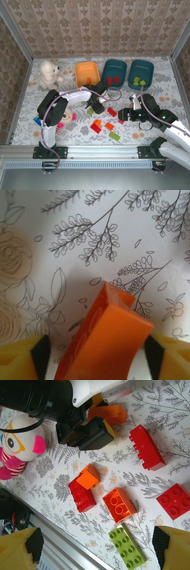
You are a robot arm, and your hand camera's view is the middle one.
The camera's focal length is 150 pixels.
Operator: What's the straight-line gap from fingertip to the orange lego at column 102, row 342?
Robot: 38 mm.
